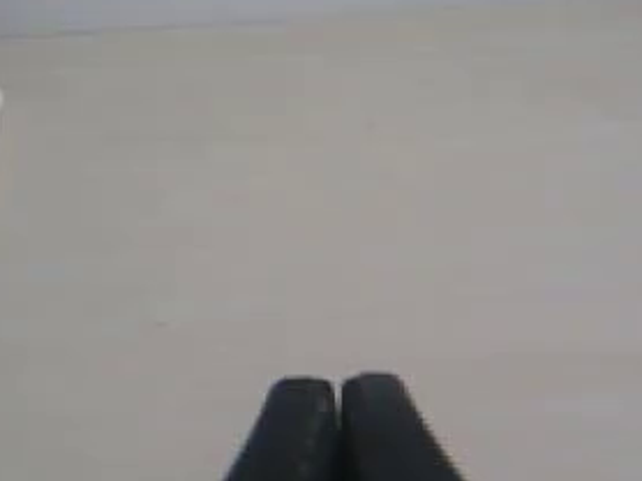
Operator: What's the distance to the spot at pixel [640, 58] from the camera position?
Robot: The depth is 0.628 m.
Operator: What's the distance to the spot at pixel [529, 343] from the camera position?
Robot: The depth is 0.431 m.
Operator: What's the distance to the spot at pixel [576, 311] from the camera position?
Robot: The depth is 0.445 m.
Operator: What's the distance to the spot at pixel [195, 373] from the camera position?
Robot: The depth is 0.421 m.
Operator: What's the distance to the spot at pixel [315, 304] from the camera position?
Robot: The depth is 0.454 m.
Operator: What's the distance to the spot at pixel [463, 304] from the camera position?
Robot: The depth is 0.451 m.
